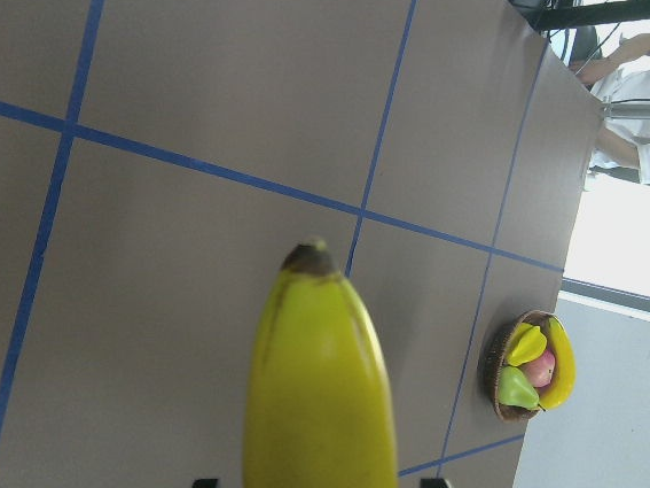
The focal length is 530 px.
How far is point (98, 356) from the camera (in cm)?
47.7
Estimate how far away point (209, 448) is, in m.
0.586
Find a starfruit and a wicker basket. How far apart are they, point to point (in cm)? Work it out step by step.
Starfruit: at (529, 343), depth ≈ 102.1 cm
Wicker basket: at (510, 413), depth ≈ 109.2 cm
Offset across the image ≈ 16.1 cm
Depth offset = 109.2 − 102.1 = 7.1 cm
Distance = √(offset across the image² + depth offset²) = √(16.1² + 7.1²) = 17.6 cm
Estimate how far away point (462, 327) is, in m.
0.951
